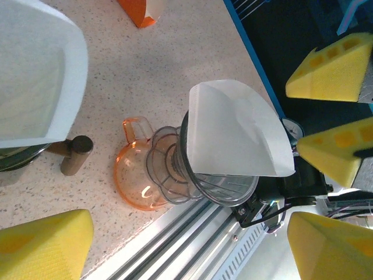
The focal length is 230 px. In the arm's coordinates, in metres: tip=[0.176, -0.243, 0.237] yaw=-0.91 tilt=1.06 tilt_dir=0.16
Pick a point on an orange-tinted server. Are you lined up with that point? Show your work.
Orange-tinted server: pixel (131, 181)
Going straight down, the gripper lands at: (60, 227)
Error right in the picture ≈ 0.075 m
Error up in the picture ≈ 0.062 m
Picture right, in the arm's axes = (cos(yaw), sin(yaw)) = (cos(-0.91), sin(-0.91)) = (0.614, -0.790)
Picture up, in the arm's axes = (-sin(yaw), cos(yaw)) = (0.790, 0.614)
Move = error right × picture right + error up × picture up = 0.075 × (0.614, -0.790) + 0.062 × (0.790, 0.614) = (0.095, -0.021) m
Goal = tip + move = (0.176, -0.243) + (0.095, -0.021) = (0.271, -0.264) m
Length of the move = √(0.095² + (-0.021)²) = 0.097 m
Lined up (within 0.02 m)? 0.097 ≥ 0.02, so no
